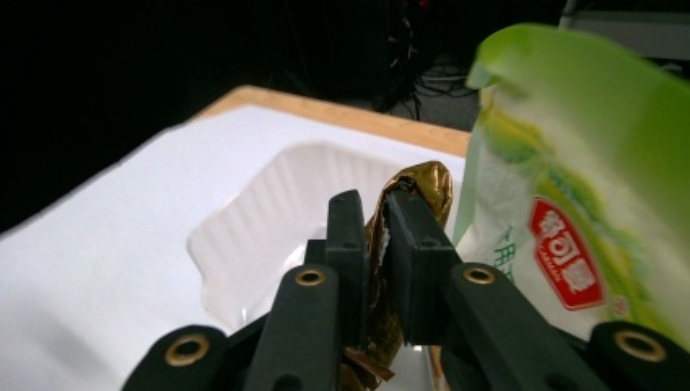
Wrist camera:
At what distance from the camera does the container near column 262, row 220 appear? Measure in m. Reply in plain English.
That's 0.275 meters.
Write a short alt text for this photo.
Robot gripper holding a crinkled gold wrapper
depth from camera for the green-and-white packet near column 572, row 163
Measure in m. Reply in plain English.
0.111 meters.
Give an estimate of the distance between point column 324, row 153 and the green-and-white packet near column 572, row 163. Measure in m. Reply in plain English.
About 0.192 meters.
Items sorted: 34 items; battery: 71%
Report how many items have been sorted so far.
34 items
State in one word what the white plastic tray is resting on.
Table
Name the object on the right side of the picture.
A green and white packet
